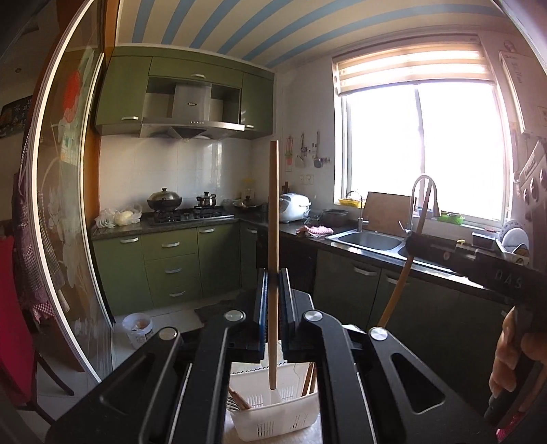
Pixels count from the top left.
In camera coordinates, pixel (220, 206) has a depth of 2.10 m.
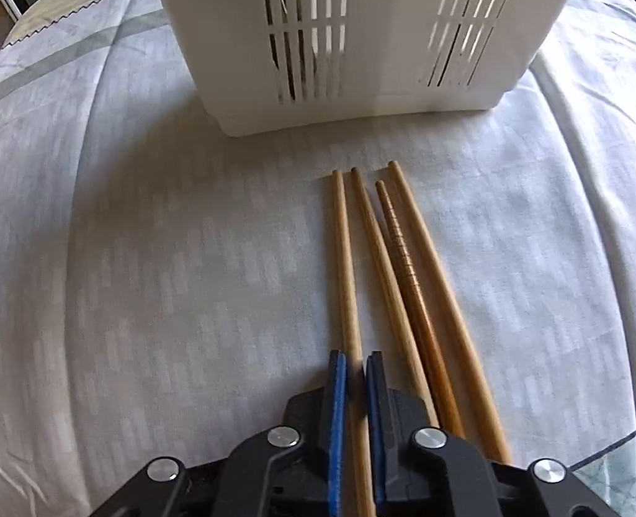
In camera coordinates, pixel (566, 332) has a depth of 0.13 m.
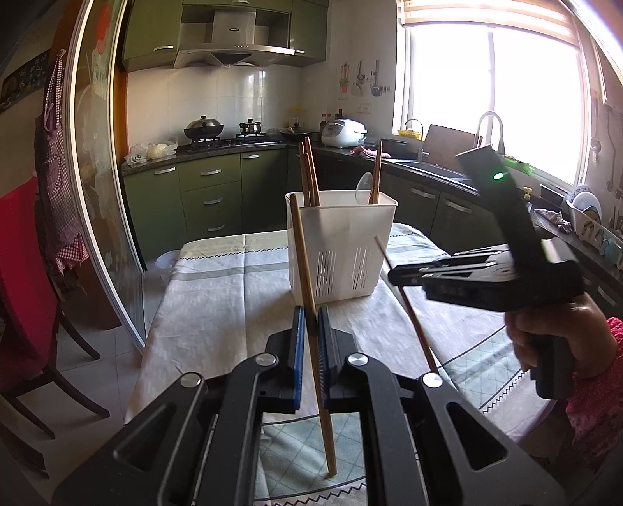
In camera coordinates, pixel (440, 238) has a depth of 0.95 m.
